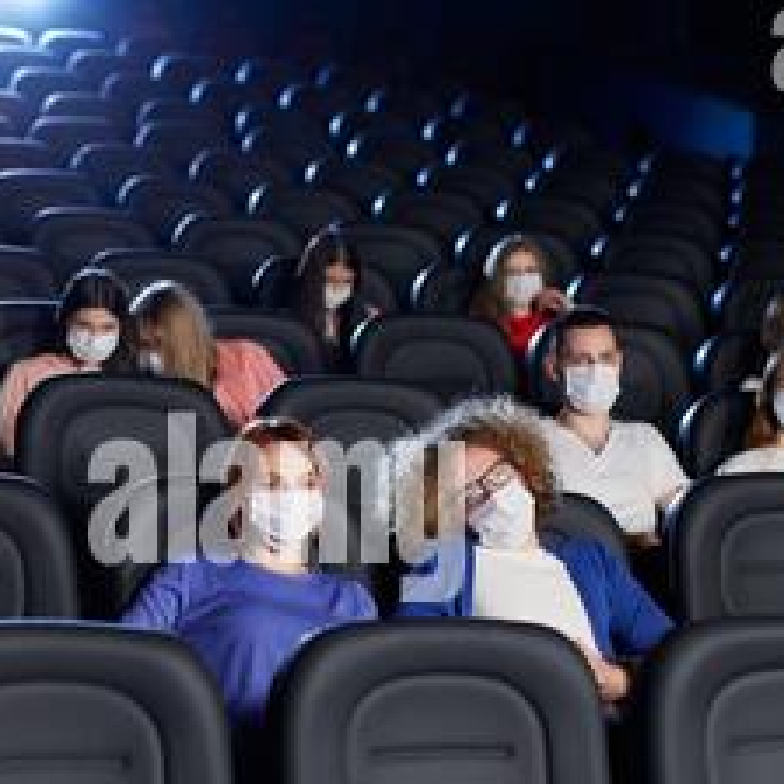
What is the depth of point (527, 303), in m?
5.73
